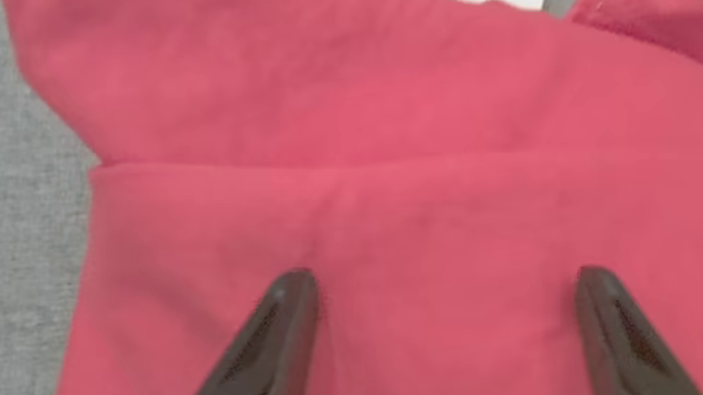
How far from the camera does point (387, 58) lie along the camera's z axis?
0.426 ft

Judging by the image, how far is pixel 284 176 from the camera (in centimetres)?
11.7

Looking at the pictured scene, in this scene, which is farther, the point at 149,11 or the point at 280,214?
the point at 149,11

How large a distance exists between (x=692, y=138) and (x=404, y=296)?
2.55 inches

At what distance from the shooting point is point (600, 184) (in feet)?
0.359

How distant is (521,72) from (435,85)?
0.017 m

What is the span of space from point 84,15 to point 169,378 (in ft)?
0.229

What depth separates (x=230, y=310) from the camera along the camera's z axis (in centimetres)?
11.5

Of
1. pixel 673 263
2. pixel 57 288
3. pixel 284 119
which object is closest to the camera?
pixel 673 263

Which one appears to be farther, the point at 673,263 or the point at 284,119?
the point at 284,119

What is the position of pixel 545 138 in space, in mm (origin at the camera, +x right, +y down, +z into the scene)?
(37, -11, 122)

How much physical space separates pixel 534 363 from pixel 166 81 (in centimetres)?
8.5

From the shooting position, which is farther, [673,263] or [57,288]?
[57,288]

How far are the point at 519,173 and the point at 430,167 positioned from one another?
0.050ft

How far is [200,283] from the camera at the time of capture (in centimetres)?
11.7

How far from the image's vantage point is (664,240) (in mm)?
106

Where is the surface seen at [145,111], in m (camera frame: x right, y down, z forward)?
(-0.038, -0.016, 0.130)

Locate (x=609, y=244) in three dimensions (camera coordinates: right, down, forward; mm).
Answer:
(43, 8, 106)

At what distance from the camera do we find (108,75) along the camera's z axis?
132 millimetres

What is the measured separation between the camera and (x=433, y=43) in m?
0.130

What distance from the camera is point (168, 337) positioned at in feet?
0.399

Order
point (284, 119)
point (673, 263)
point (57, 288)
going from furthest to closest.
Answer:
point (57, 288) → point (284, 119) → point (673, 263)

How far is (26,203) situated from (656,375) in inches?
6.92
